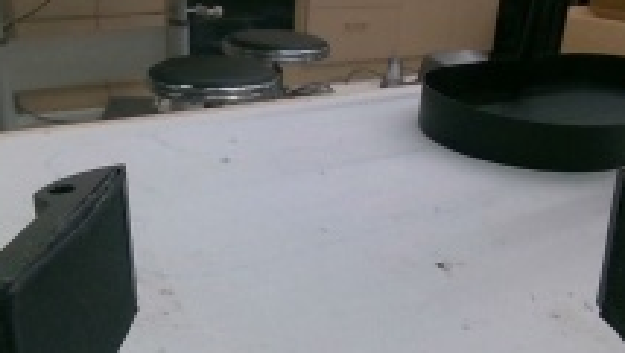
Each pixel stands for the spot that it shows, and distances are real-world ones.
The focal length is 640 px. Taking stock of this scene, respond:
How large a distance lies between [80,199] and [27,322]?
2.3cm

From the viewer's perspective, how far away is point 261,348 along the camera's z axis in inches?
8.51

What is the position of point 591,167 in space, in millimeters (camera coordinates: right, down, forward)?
(171, -5, 391)

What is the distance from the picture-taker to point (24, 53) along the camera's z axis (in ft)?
5.750

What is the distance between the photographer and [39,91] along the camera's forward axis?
187.8cm

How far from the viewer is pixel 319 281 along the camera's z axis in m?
0.259

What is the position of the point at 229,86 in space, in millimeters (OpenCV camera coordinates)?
(-187, -203, 1420)

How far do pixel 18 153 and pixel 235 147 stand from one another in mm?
128

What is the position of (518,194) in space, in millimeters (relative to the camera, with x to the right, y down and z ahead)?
(115, 10, 355)

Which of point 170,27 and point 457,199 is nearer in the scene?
point 457,199

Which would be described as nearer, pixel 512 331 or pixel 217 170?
pixel 512 331

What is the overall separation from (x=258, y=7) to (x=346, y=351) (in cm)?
231.2

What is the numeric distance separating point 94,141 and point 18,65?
1541 mm

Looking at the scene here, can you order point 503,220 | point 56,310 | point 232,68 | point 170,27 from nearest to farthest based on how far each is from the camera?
point 56,310 → point 503,220 → point 232,68 → point 170,27

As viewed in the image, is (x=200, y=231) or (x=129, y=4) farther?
(x=129, y=4)

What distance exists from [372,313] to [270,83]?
1.268 meters

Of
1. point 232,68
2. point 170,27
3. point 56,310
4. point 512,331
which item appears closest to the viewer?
point 56,310

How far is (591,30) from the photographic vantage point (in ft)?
5.967

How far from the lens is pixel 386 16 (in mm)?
2763

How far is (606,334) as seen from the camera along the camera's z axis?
23.5cm

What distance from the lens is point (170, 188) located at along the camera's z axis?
1.107 ft

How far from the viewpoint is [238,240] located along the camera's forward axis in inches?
11.29

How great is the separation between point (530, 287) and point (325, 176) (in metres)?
0.138
